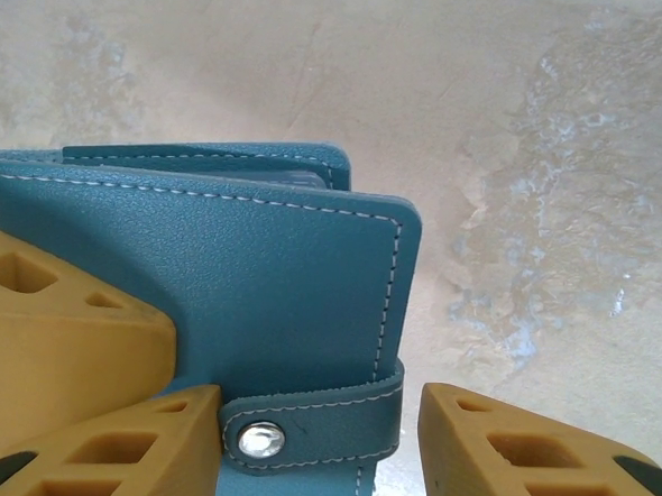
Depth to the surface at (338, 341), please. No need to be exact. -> Approximately 83 mm
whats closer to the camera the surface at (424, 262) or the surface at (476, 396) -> The surface at (476, 396)
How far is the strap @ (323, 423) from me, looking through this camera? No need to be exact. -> Approximately 85 mm
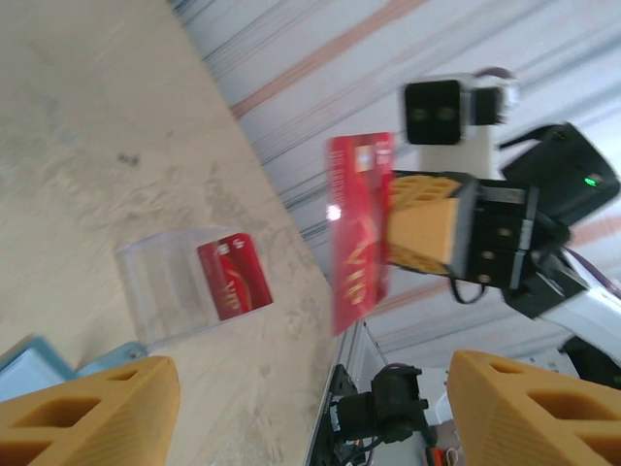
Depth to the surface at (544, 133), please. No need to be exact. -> Approximately 289 mm
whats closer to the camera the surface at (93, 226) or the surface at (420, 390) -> The surface at (93, 226)
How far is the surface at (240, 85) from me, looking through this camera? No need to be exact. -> Approximately 753 mm
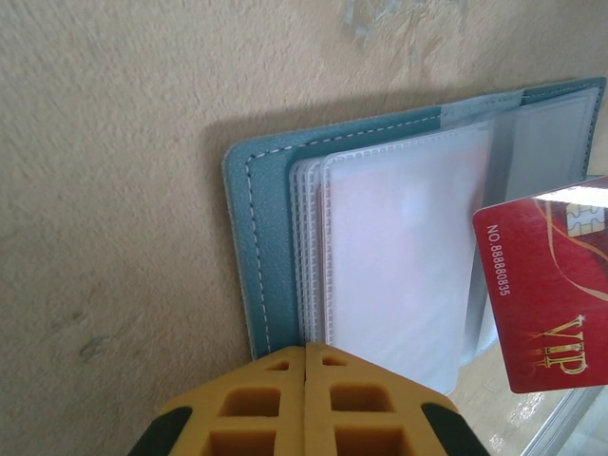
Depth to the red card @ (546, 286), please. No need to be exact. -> Approximately 109 mm
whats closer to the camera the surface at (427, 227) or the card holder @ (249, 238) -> The card holder @ (249, 238)
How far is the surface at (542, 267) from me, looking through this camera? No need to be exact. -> Approximately 106 mm
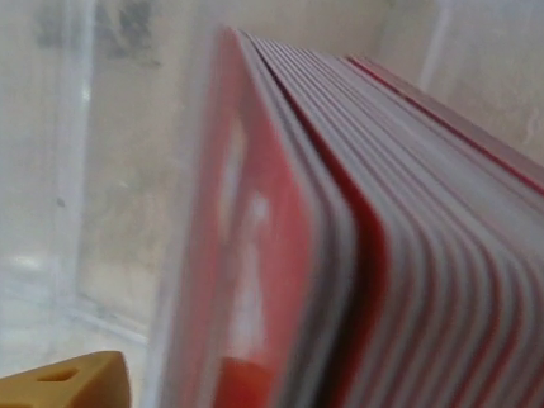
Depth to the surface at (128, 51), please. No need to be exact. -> Approximately 108 mm
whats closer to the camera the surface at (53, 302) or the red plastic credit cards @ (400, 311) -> The red plastic credit cards @ (400, 311)
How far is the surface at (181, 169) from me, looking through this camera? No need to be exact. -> Approximately 115 mm
